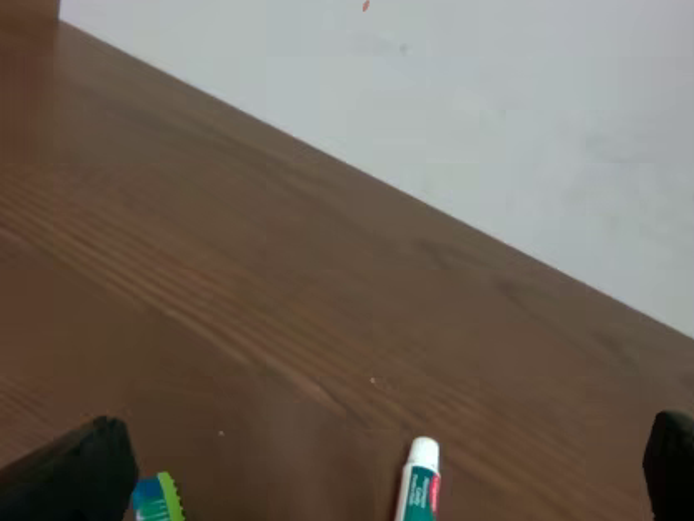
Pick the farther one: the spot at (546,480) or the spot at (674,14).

The more distant is the spot at (674,14).

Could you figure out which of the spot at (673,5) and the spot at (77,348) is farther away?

The spot at (673,5), it's more distant.

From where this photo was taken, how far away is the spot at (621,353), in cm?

51.0cm from the camera.

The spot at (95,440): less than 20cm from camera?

Yes.

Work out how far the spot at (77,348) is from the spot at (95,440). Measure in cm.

The distance is about 24.0cm.

